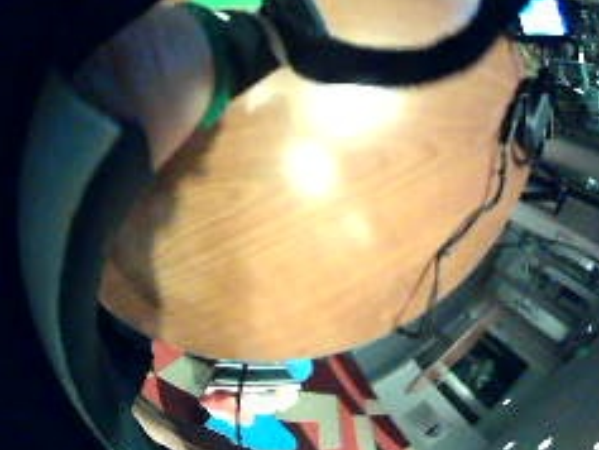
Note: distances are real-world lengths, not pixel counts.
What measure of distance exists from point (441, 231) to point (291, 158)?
0.188 m

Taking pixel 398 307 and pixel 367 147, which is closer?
pixel 367 147

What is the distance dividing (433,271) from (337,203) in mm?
180

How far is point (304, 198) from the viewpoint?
14.5cm

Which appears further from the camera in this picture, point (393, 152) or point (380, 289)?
point (380, 289)

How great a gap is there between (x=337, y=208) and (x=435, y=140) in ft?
0.374

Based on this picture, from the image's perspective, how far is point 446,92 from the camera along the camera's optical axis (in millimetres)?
129

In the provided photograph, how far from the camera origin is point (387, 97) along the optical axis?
0.124m

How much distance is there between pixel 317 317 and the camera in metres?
0.202

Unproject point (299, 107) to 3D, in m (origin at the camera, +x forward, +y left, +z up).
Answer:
(0.117, 0.003, 0.074)

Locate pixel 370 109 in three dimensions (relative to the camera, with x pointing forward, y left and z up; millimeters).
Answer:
(127, -48, 83)

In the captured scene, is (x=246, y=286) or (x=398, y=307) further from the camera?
(x=398, y=307)

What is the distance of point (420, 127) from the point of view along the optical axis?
141mm

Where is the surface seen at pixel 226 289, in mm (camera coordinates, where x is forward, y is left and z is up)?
(162, 61, -53)

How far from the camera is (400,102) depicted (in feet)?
0.419

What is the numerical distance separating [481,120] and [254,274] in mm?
287

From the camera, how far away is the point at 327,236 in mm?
163

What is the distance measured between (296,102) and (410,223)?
0.494 feet

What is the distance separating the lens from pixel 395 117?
0.435 ft

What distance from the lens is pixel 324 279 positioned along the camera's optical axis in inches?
7.13

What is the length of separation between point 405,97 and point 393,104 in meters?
0.015
